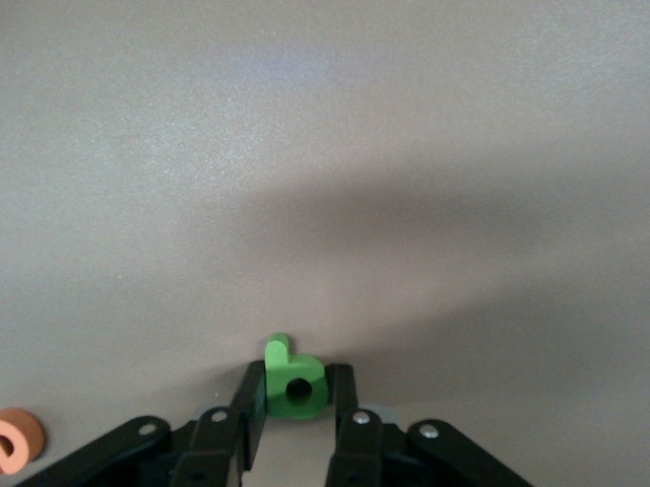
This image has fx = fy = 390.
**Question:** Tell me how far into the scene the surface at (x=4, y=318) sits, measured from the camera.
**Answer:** 15.4 centimeters

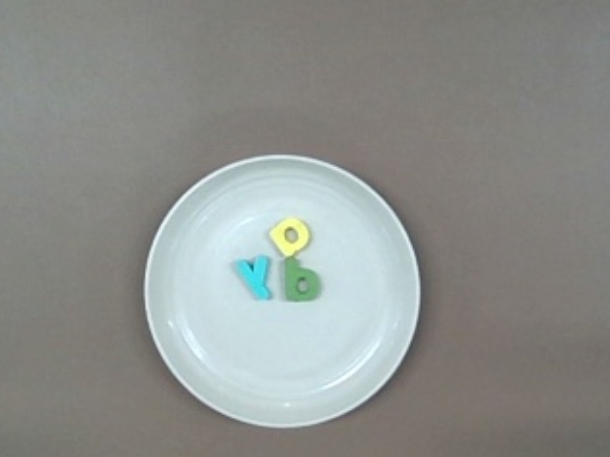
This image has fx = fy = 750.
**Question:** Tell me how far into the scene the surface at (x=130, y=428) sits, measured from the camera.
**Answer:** 57.3 centimeters

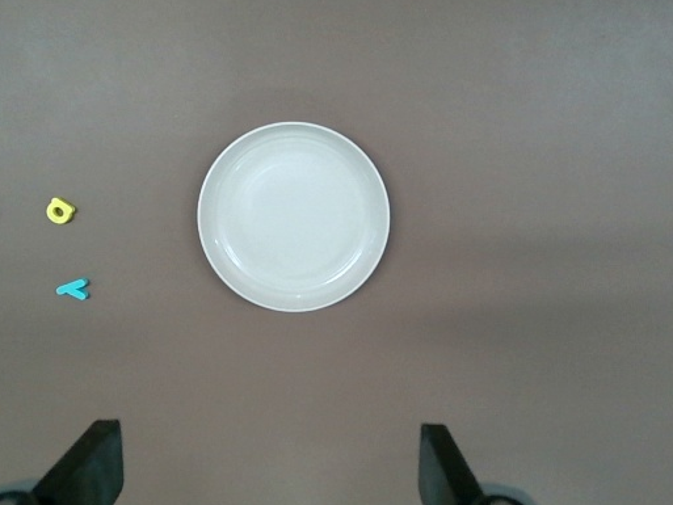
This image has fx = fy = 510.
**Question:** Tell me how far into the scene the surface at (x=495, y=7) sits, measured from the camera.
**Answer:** 50.9 centimeters

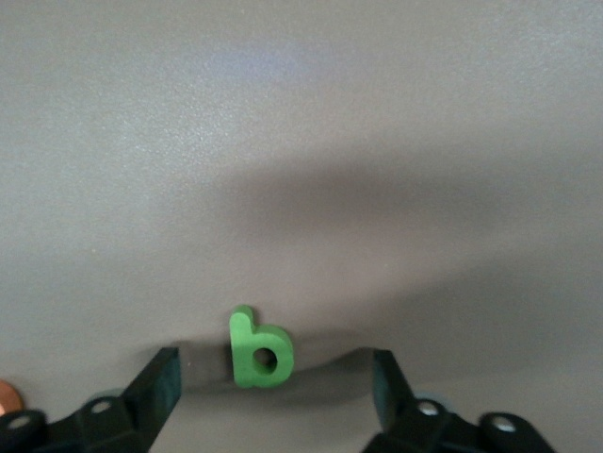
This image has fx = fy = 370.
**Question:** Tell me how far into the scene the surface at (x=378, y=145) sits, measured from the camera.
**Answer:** 13.7 centimeters

